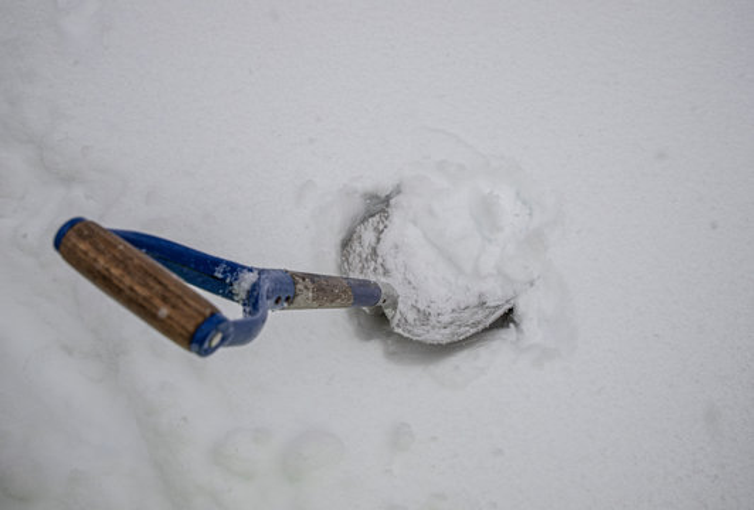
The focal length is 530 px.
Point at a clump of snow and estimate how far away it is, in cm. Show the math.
Position in the image: (454, 245)
Edges: (347, 274), (543, 196)
Size in pixels = √((543 − 347)² + (274 − 196)²) = 211 px
Actual size ≈ 27.1 cm
Depth = focal length × actual size ÷ size in pixels = 530 × 27.1 ÷ 211 = 68.1 cm
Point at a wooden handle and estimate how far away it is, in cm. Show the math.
Position in the image: (135, 281)
Edges: (61, 230), (199, 326)
Size in pixels = √((199 − 61)² + (326 − 230)²) = 168 px
Actual size ≈ 10.0 cm
Depth = focal length × actual size ÷ size in pixels = 530 × 10.0 ÷ 168 = 31.5 cm
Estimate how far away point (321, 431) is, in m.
0.615
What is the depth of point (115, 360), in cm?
64.5
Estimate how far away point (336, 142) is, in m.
0.649
